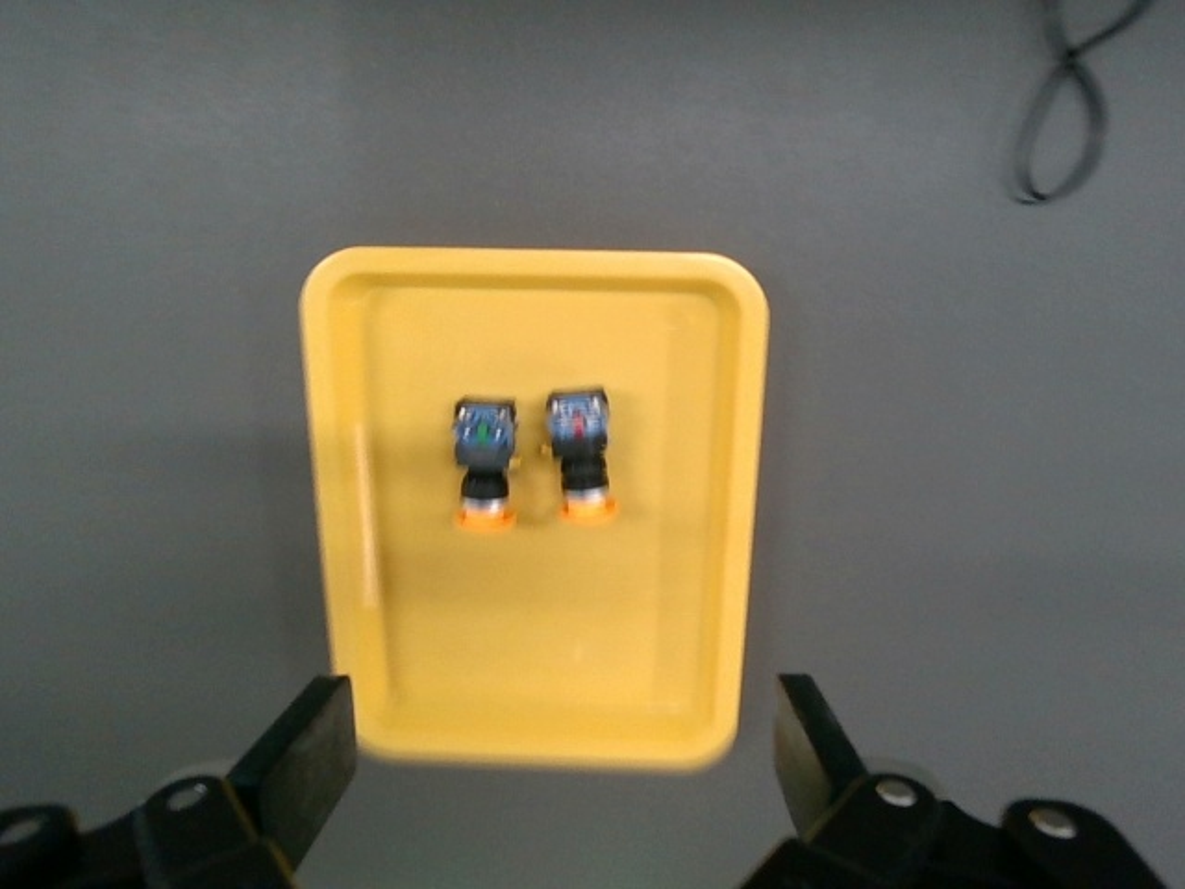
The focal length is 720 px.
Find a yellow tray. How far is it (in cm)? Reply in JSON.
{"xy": [545, 643], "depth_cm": 49.0}
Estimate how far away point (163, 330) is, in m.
0.445
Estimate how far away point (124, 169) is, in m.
0.422
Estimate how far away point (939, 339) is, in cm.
43.0
